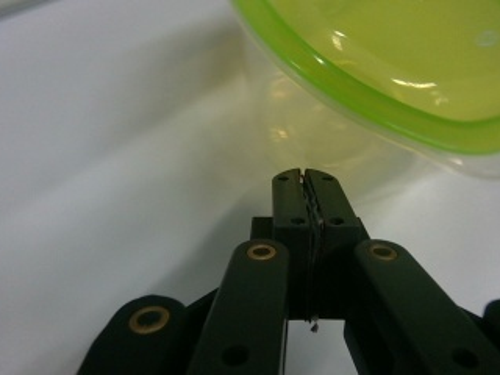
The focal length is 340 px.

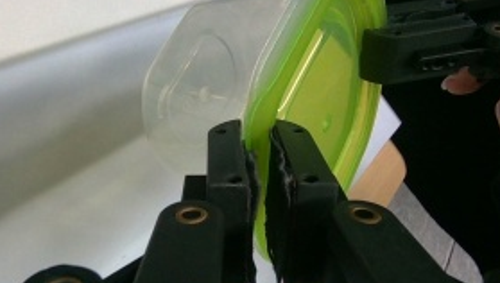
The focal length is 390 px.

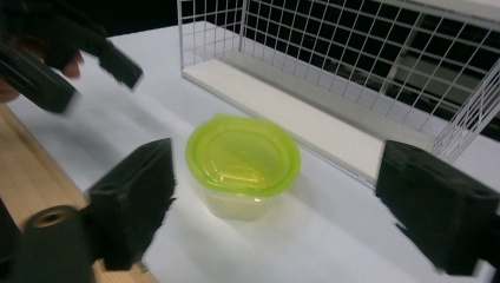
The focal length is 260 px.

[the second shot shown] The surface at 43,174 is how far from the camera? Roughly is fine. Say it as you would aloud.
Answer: Twenty-two centimetres.
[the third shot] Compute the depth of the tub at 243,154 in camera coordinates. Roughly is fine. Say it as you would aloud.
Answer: Twenty-five centimetres.
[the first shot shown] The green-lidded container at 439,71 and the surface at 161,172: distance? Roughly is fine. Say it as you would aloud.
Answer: Fifteen centimetres.
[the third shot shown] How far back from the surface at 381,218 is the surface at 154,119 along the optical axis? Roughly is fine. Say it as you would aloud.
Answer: Eight centimetres.
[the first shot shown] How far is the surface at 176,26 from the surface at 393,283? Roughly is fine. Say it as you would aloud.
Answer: Fifteen centimetres.
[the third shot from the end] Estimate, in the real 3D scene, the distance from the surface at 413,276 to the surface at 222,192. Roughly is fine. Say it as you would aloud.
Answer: Six centimetres.
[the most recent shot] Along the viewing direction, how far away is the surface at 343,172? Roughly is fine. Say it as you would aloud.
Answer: Thirty-two centimetres.
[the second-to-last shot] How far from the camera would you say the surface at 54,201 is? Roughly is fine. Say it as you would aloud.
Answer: Twenty-two centimetres.
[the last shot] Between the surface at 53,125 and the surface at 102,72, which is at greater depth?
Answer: The surface at 102,72.
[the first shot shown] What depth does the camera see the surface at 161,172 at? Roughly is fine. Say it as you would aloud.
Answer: Twelve centimetres.
